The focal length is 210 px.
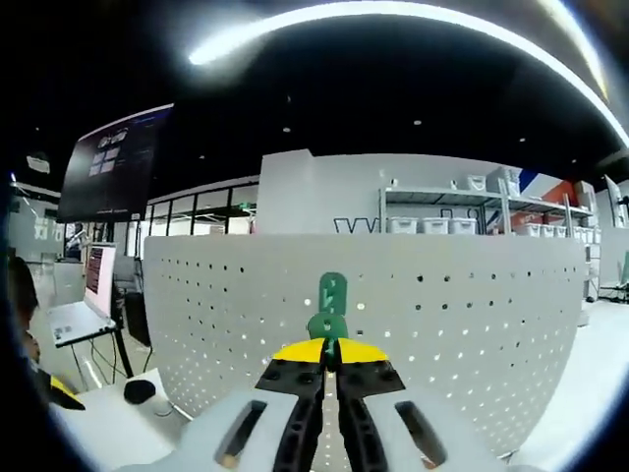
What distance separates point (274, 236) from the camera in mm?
204

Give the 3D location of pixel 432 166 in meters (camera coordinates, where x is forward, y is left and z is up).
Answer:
(2.533, -1.497, 1.062)

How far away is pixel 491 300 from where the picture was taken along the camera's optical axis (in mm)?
146

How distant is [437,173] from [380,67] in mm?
1683

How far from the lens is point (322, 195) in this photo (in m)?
2.819

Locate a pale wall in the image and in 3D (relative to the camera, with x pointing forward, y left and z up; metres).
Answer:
(314, 192), at (2.843, 0.165, 0.691)

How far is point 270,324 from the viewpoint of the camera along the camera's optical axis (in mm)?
198

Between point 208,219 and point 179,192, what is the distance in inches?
53.56

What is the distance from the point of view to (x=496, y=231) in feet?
6.218

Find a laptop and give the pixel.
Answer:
(88, 295)

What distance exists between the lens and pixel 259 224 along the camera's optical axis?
9.165ft

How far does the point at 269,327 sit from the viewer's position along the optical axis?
0.198 m

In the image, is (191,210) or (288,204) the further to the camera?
(191,210)

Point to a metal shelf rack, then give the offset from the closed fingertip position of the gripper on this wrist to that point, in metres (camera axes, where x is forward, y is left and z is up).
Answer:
(482, 211), offset (2.214, -2.198, 0.481)

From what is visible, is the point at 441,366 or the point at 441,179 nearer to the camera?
the point at 441,366

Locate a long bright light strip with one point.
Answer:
(413,12)

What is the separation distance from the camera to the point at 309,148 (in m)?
2.799

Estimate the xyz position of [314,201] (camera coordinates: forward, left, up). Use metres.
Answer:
(2.830, 0.177, 0.561)

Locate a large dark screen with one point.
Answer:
(113, 162)

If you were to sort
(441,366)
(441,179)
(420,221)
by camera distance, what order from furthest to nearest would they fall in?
1. (441,179)
2. (420,221)
3. (441,366)

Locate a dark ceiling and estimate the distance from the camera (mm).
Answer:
(393, 88), 1621 mm

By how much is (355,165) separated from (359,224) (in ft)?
2.786

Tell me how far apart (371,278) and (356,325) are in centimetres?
4.6
